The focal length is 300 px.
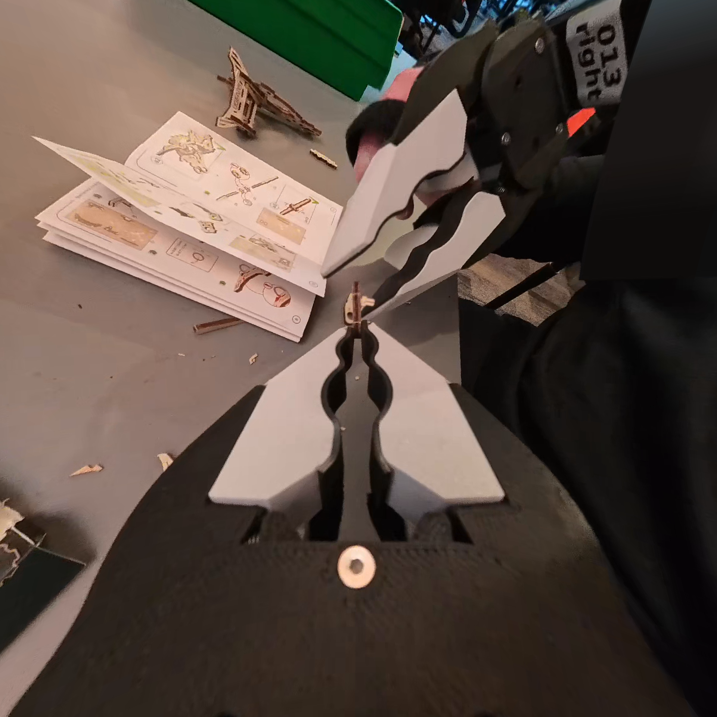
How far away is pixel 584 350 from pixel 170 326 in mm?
314

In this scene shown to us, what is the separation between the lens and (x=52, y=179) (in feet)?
0.656

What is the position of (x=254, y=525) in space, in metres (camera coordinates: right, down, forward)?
(-0.020, 0.033, 0.059)

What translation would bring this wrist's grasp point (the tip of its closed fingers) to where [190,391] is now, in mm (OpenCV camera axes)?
(-107, 37, 40)

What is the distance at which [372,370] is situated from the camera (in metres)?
0.104

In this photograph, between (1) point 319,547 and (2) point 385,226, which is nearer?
(1) point 319,547

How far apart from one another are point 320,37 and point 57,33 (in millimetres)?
257

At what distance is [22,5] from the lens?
0.777 feet

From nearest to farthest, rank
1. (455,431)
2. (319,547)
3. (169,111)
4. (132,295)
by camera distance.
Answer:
(319,547) < (455,431) < (132,295) < (169,111)

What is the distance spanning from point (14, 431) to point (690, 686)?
0.364 meters

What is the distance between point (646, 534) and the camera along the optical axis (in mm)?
173

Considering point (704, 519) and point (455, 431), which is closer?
point (455, 431)

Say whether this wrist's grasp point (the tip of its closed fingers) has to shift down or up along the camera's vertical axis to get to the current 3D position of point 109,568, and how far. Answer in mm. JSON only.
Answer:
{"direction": "down", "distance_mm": 52}

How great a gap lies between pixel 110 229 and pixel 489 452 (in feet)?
0.800

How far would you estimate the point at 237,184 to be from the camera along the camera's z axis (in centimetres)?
26.8

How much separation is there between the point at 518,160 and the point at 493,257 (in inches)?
76.36

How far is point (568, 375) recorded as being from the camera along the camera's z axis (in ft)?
0.784

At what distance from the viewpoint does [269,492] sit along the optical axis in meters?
0.064

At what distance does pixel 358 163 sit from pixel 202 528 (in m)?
0.193

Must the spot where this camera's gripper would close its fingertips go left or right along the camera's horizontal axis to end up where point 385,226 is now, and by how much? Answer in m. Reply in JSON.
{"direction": "right", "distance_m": 0.030}

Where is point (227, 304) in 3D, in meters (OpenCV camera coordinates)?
(-0.092, -0.038, 0.211)

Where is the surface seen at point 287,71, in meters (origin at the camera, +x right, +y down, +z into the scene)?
(-0.088, -0.353, 0.370)

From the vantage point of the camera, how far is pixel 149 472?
6.58 inches

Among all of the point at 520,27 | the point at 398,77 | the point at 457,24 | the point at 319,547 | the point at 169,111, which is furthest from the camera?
the point at 457,24

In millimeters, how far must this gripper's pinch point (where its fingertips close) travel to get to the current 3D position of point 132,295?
156

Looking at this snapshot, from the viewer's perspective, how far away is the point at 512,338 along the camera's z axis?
1.140ft
